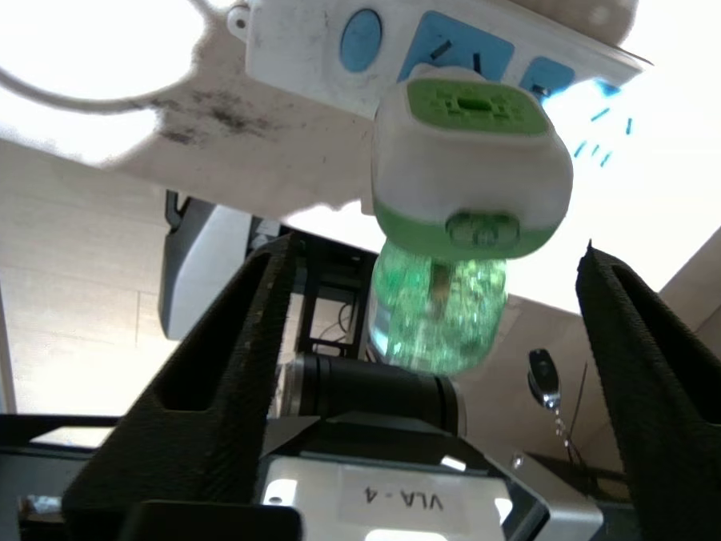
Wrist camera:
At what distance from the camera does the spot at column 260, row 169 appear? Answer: approximately 10 inches
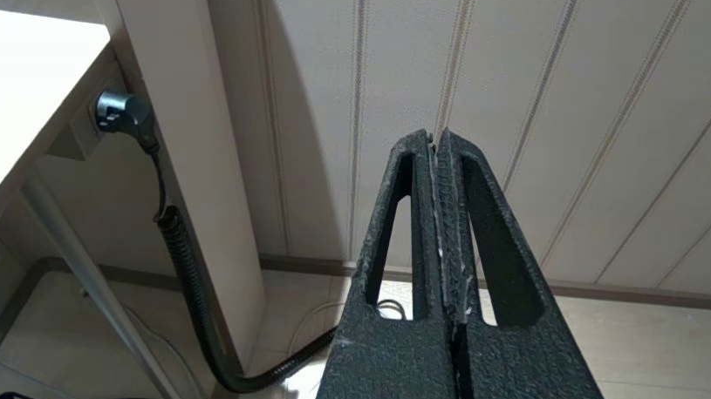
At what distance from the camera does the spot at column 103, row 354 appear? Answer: approximately 43 inches
